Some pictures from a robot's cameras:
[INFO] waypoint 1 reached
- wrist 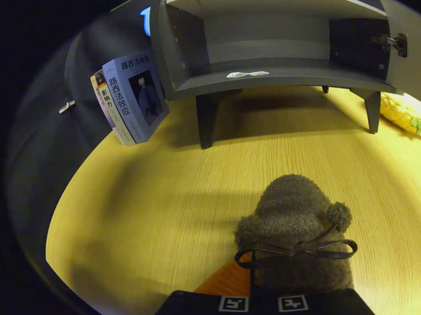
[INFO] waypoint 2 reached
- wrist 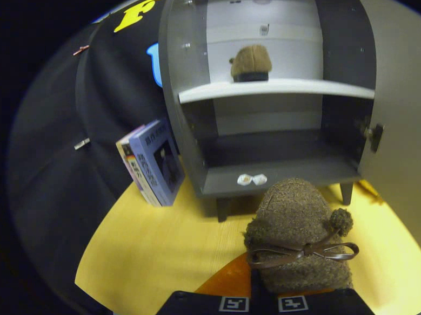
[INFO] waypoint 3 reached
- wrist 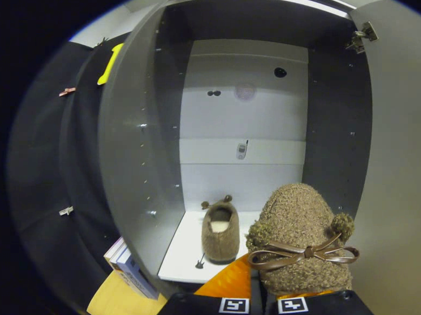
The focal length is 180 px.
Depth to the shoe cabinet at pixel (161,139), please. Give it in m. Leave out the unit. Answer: 0.353
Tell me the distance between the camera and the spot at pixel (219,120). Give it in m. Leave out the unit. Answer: 0.466
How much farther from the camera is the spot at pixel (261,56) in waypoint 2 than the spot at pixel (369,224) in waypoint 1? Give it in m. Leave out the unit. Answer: 0.104
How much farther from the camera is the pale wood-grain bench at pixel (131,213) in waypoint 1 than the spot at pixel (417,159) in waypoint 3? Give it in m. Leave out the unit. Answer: 0.163
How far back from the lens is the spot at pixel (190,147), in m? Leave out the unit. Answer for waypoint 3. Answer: 0.486
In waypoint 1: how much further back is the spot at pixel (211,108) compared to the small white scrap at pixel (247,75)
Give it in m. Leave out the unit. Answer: 0.077
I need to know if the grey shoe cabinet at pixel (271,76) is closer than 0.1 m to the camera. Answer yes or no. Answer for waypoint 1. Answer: No
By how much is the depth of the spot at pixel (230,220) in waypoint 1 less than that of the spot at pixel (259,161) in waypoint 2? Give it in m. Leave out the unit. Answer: 0.206
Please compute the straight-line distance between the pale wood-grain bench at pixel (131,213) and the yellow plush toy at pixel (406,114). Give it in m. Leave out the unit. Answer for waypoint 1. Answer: 0.592
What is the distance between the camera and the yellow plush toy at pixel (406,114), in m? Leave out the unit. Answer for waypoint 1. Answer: 0.196
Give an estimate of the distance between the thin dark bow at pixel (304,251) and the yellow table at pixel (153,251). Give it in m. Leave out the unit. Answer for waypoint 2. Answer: 0.410
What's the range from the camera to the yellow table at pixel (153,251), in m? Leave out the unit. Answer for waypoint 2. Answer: 0.375
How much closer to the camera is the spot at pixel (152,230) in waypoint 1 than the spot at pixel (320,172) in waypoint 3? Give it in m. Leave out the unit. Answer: 0.124
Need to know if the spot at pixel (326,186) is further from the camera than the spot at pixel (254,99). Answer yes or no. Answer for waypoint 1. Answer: No
